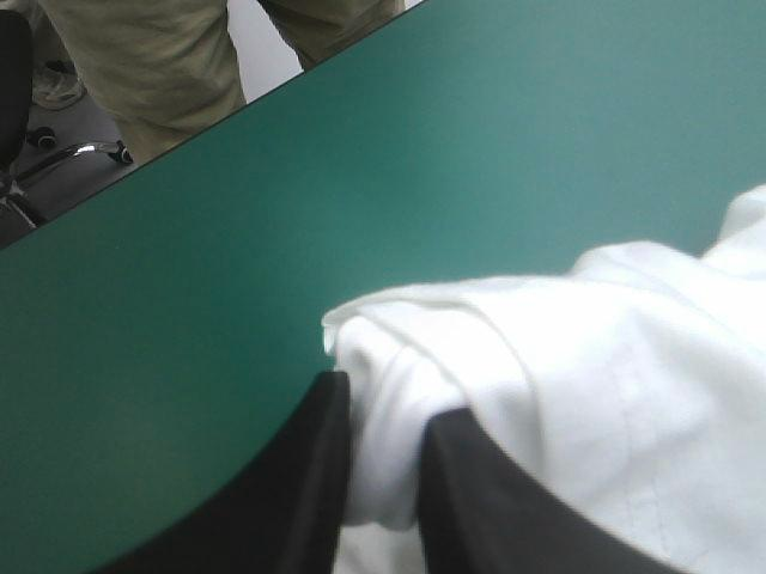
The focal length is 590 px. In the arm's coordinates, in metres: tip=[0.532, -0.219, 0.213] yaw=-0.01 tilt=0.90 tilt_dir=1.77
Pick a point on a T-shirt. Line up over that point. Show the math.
T-shirt: pixel (503, 358)
Spot straight below the gripper: (385, 412)
Error right in the picture ~ 0.025 m
Error up in the picture ~ 0.004 m
Picture right, in the arm's axes = (cos(yaw), sin(yaw)) = (cos(-0.01), sin(-0.01)) = (1.000, -0.010)
Picture up, in the arm's axes = (-sin(yaw), cos(yaw)) = (0.010, 1.000)
Move = error right * picture right + error up * picture up = 0.025 * (1.000, -0.010) + 0.004 * (0.010, 1.000) = (0.025, 0.004) m
Target = tip + move = (0.532, -0.219) + (0.025, 0.004) = (0.557, -0.215) m
Length of the move = sqrt(0.025**2 + 0.004**2) = 0.025 m
Lined up already (within 0.02 m)? 0.025 >= 0.02, so no
